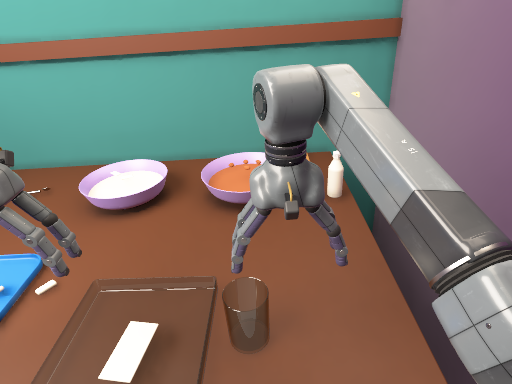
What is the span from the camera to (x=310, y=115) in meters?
0.44

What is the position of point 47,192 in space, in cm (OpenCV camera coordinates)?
(-91.6, 0.2, 150.3)

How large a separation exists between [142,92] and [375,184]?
1.44m

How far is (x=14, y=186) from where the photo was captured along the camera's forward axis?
0.48 m

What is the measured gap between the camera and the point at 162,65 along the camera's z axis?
1525mm

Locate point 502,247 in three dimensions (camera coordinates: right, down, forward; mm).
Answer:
(207, 47, 288)

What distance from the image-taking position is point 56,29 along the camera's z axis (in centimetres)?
145.0

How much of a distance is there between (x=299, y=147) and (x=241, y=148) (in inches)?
50.24

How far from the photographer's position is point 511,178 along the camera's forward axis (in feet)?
2.78

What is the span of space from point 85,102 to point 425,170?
5.374 feet

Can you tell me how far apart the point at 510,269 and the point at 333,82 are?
27.5 cm

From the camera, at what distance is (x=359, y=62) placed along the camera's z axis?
152.5 centimetres

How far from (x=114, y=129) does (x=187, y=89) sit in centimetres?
42.1

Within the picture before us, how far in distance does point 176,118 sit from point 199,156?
0.722 feet

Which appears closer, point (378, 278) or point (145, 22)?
point (378, 278)

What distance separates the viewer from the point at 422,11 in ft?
4.10

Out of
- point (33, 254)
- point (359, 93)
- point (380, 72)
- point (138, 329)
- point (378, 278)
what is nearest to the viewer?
point (359, 93)

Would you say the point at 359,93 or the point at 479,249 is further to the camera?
the point at 359,93

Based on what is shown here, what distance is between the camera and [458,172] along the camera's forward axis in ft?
3.53

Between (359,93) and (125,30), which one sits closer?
(359,93)

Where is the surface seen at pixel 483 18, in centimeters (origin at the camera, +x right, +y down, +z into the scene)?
(61.1, -46.6, 91.9)

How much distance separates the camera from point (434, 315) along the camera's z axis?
50.67 inches

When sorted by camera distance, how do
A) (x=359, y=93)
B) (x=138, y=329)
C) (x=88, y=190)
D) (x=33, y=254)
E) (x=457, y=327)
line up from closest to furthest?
(x=457, y=327) → (x=359, y=93) → (x=138, y=329) → (x=33, y=254) → (x=88, y=190)
